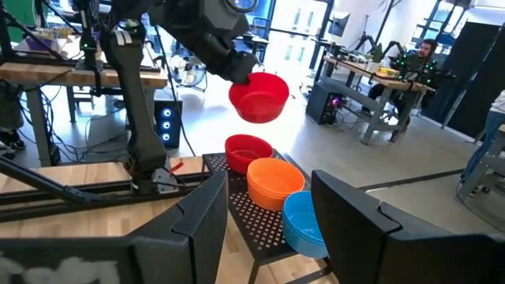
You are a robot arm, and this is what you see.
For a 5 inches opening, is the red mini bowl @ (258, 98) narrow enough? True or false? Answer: True
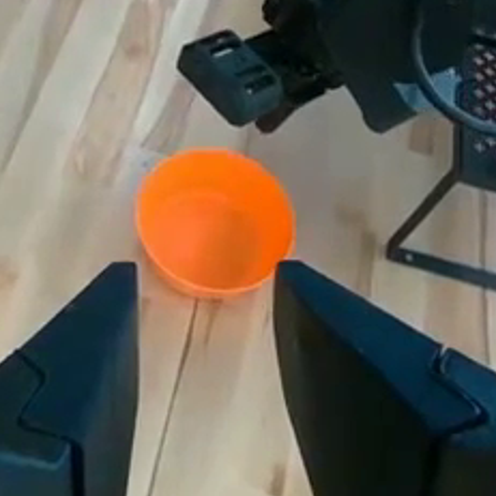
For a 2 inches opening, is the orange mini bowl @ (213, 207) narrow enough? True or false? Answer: False
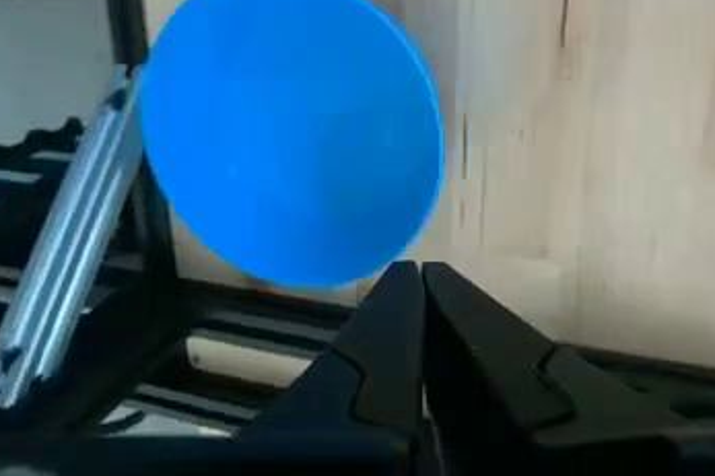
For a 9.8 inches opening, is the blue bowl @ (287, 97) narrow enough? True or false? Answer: True
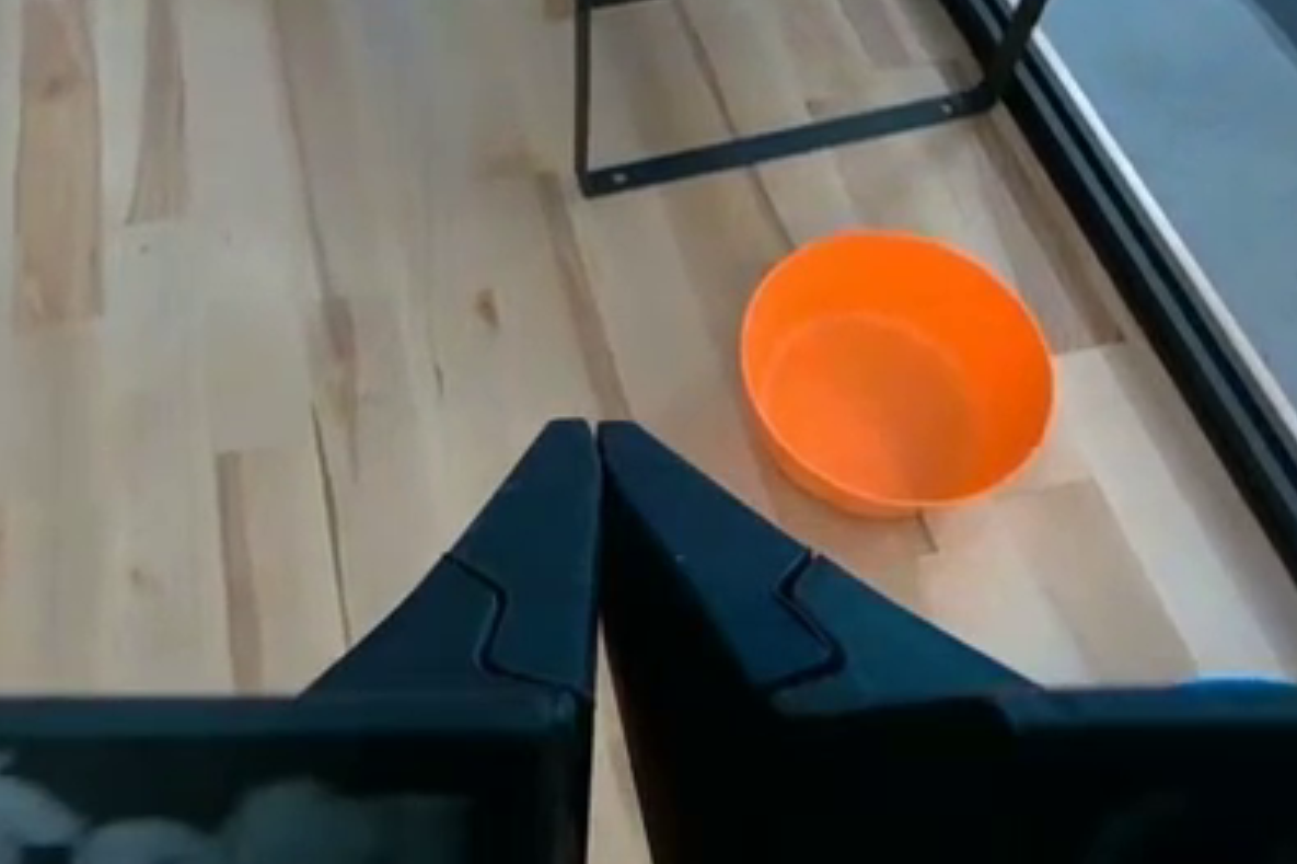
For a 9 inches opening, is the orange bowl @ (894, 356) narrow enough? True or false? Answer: True
